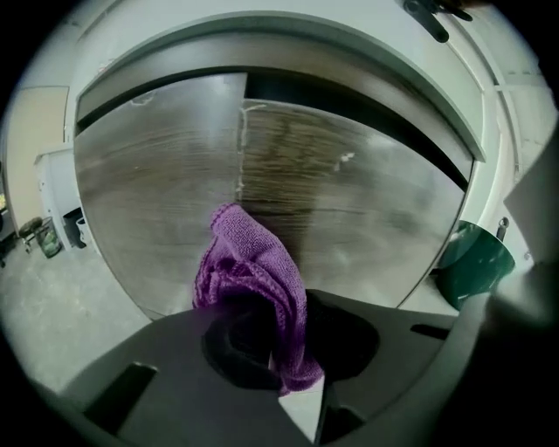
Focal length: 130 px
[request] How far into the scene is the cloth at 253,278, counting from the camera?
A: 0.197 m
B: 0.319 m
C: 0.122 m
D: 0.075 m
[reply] D: 0.075 m
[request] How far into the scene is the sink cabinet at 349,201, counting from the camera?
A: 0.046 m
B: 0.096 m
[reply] B: 0.096 m
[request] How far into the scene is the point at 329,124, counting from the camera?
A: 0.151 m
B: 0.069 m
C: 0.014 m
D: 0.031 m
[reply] B: 0.069 m
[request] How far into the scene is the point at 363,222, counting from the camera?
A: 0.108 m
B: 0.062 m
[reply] A: 0.108 m
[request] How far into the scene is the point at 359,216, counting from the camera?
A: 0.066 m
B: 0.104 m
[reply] B: 0.104 m
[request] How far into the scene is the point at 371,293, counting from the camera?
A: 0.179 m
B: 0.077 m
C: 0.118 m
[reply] A: 0.179 m
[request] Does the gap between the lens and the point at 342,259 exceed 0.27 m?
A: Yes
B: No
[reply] B: No
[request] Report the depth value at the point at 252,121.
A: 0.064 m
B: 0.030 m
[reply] A: 0.064 m
